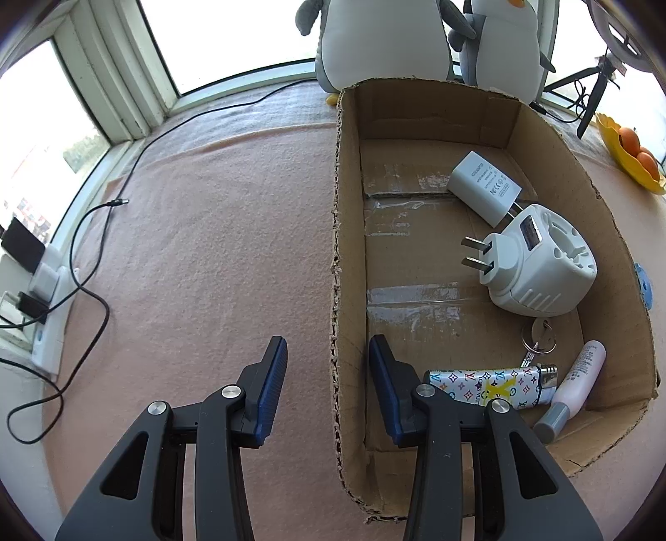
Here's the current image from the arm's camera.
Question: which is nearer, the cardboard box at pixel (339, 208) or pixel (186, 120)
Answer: That's the cardboard box at pixel (339, 208).

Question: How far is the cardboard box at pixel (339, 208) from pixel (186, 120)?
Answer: roughly 15.9 in

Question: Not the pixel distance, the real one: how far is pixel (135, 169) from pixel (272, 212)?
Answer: approx 11.0 in

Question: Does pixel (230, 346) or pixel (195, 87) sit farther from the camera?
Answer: Pixel (195, 87) is the more distant one.

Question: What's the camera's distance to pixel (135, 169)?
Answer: Estimated at 10.8 in.

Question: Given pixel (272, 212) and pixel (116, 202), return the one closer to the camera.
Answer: Pixel (272, 212) is closer to the camera.

